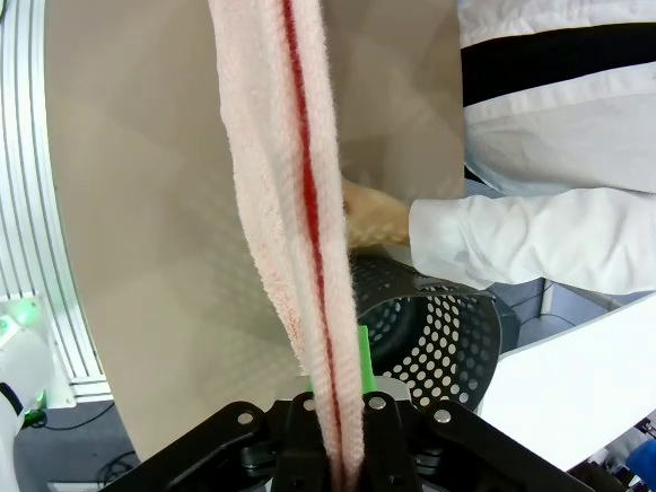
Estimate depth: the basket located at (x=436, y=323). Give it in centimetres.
61.0 centimetres.
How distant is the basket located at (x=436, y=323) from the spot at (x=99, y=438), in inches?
66.8 inches.
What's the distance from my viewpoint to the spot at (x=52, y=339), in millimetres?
627 millimetres.
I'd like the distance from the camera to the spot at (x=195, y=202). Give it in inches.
20.3 inches.
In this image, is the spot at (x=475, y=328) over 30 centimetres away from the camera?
Yes.
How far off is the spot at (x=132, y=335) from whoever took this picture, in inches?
21.1 inches.
